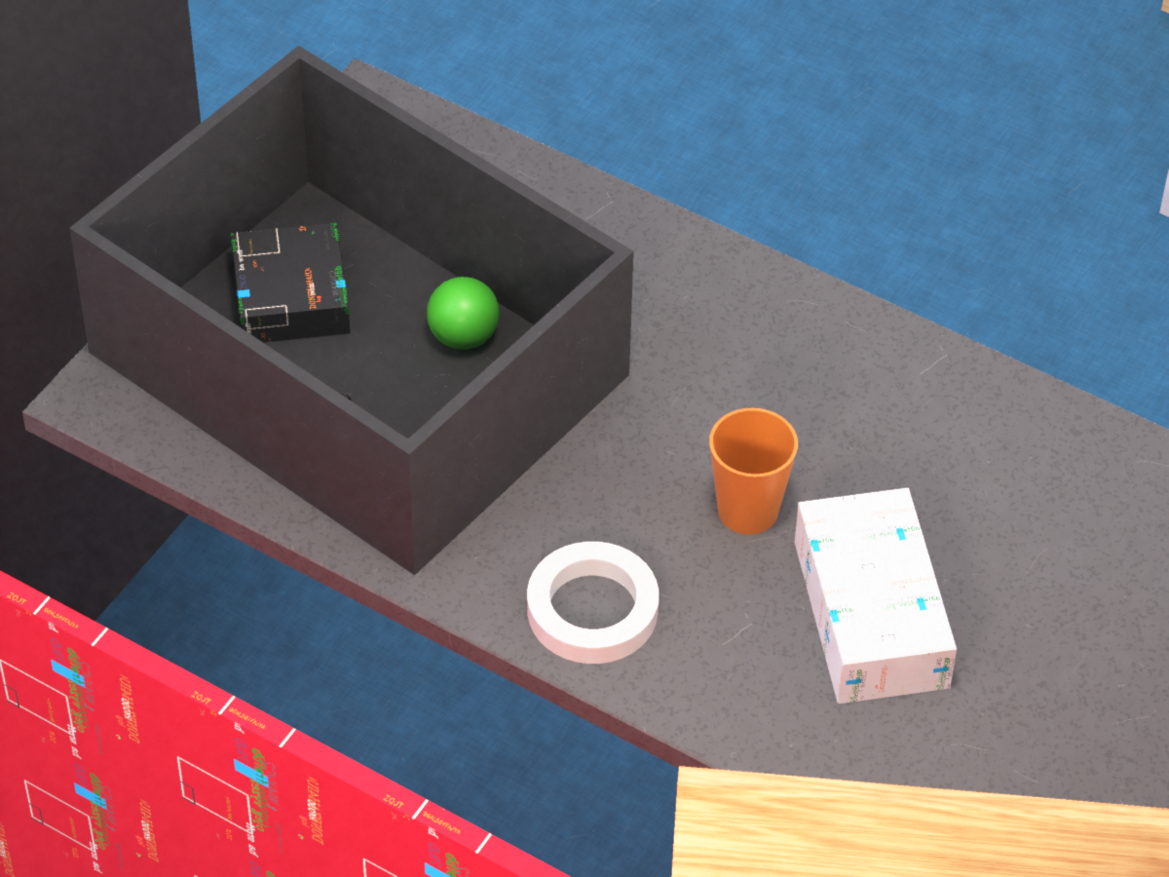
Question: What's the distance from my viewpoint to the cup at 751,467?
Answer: 10.0ft

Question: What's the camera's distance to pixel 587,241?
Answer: 9.9ft

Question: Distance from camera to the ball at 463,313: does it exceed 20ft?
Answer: no

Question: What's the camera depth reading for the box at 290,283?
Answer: 10.3ft

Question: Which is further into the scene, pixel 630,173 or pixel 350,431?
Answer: pixel 630,173

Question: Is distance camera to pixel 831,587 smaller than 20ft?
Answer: yes

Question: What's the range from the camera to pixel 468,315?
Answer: 10.2ft

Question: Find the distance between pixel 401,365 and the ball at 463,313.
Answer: 0.3ft

